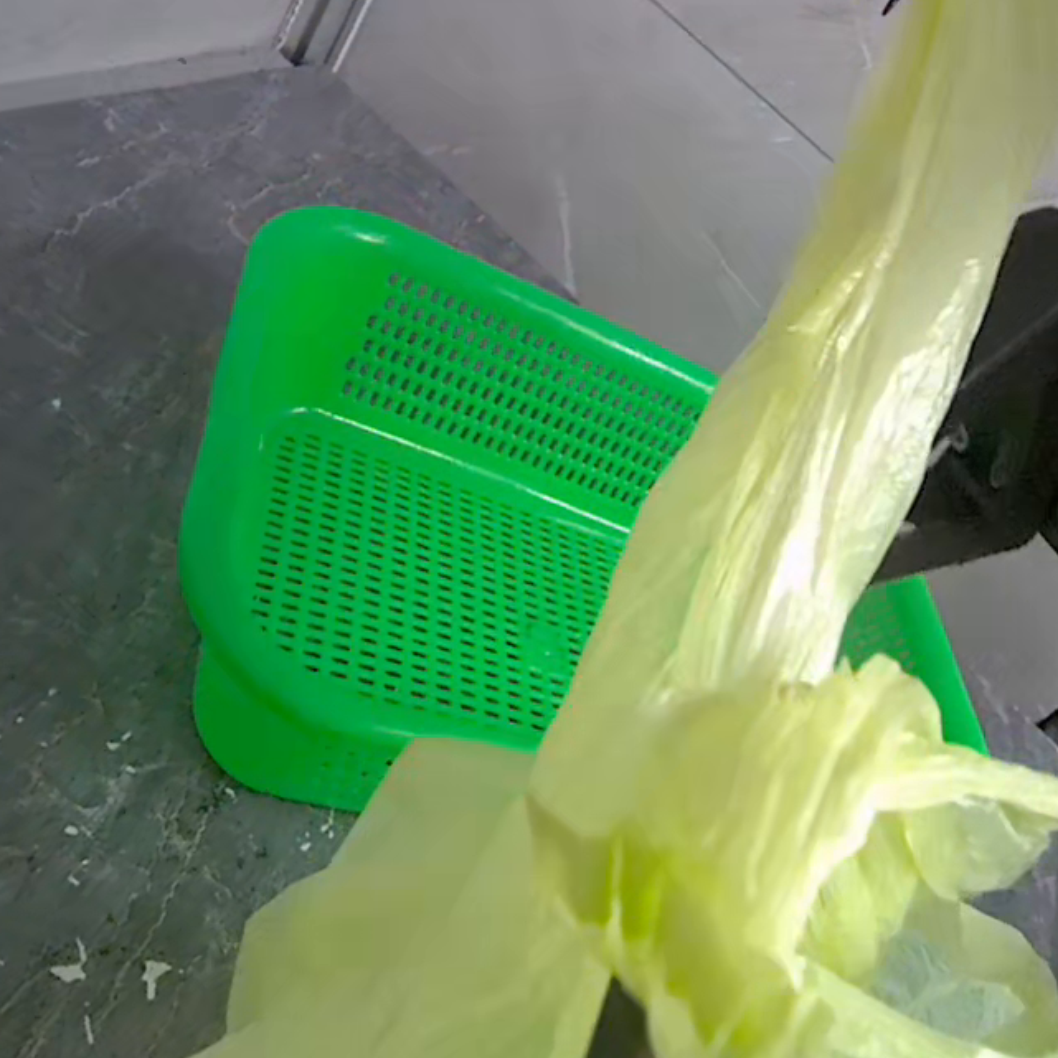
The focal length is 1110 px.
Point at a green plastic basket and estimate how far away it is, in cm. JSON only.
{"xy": [441, 431], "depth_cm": 57.9}
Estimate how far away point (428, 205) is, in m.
0.764
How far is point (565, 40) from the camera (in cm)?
78.0
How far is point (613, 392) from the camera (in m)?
0.597
